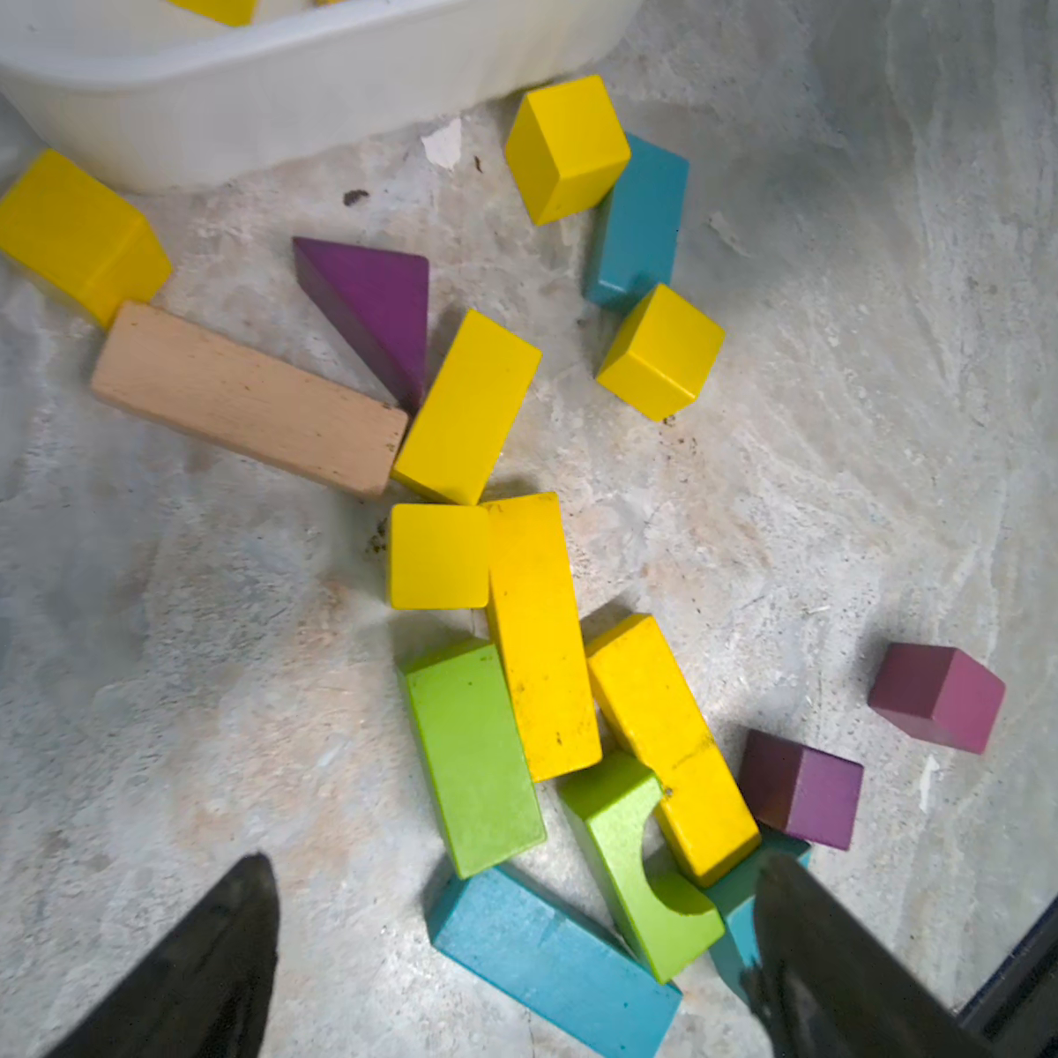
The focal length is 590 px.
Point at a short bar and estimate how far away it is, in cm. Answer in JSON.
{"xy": [466, 408], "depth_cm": 20.1}
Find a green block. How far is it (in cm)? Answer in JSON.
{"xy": [471, 760], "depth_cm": 18.0}
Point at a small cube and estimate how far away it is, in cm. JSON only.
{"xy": [436, 555], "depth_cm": 18.1}
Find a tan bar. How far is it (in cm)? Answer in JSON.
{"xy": [246, 399], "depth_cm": 18.4}
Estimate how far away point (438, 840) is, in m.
0.204
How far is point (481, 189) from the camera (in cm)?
22.4
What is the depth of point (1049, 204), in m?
0.305
